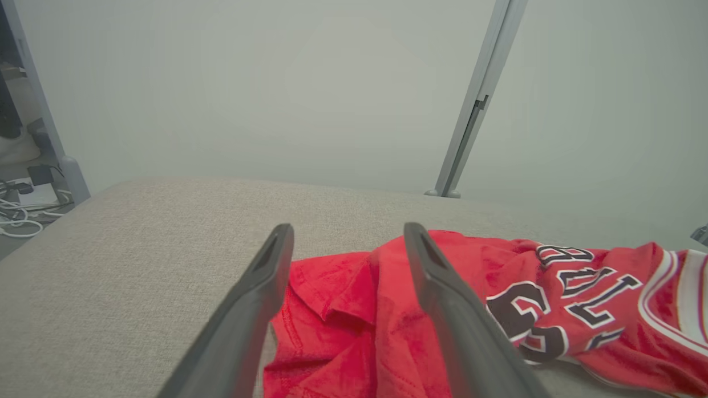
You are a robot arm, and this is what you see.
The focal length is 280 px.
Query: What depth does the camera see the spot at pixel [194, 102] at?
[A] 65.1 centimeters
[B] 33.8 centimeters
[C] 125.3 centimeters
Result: A
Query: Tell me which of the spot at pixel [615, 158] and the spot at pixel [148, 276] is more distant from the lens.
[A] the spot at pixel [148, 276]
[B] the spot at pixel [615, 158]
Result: B
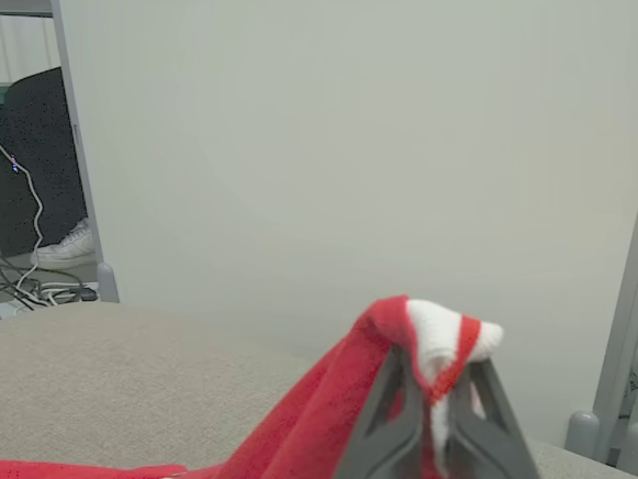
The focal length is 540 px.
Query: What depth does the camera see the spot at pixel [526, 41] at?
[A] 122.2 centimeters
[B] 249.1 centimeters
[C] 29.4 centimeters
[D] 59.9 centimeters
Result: D
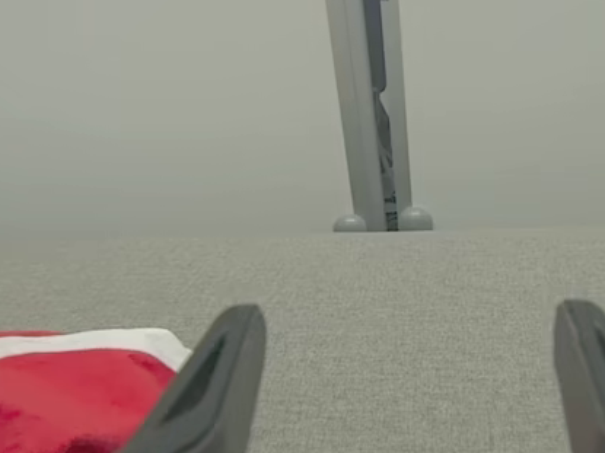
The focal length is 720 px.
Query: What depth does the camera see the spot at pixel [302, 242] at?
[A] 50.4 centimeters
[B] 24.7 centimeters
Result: A
